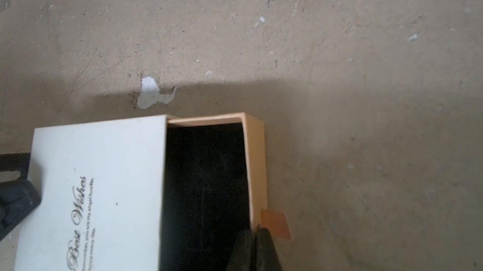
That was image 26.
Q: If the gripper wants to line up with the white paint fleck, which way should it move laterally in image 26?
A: left
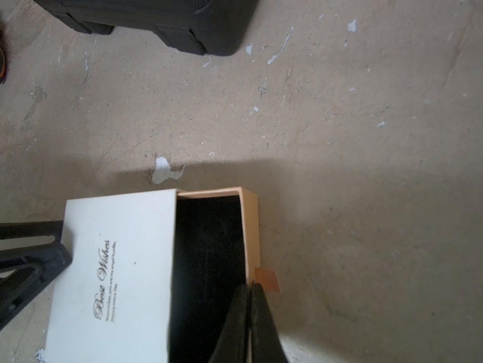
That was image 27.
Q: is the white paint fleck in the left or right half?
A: left
